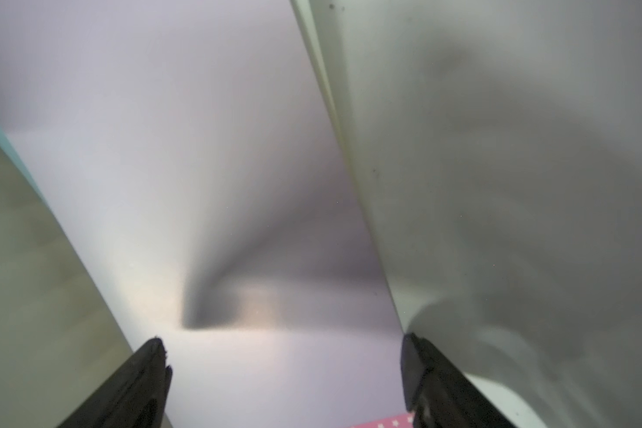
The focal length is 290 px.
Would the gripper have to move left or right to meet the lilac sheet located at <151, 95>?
My answer: left.
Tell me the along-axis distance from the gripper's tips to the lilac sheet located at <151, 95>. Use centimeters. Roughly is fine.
About 2 centimeters, forward only.
